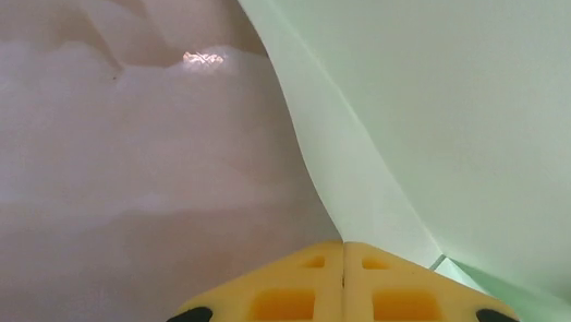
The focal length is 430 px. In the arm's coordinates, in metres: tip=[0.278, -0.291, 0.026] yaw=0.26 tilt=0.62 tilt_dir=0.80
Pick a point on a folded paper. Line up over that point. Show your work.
Folded paper: pixel (490, 82)
Where the gripper would land: (317, 240)
Error right in the picture ~ 0.038 m
Error up in the picture ~ 0.038 m
Picture right, in the arm's axes = (cos(yaw), sin(yaw)) = (cos(0.26), sin(0.26)) = (0.966, 0.257)
Picture up, in the arm's axes = (-sin(yaw), cos(yaw)) = (-0.257, 0.966)
Move = error right * picture right + error up * picture up = 0.038 * (0.966, 0.257) + 0.038 * (-0.257, 0.966) = (0.027, 0.046) m
New position = tip + move = (0.278, -0.291) + (0.027, 0.046) = (0.305, -0.245) m
Length of the move = sqrt(0.027**2 + 0.046**2) = 0.053 m
Lined up before moving (within 0.02 m)? 0.053 >= 0.02, so no
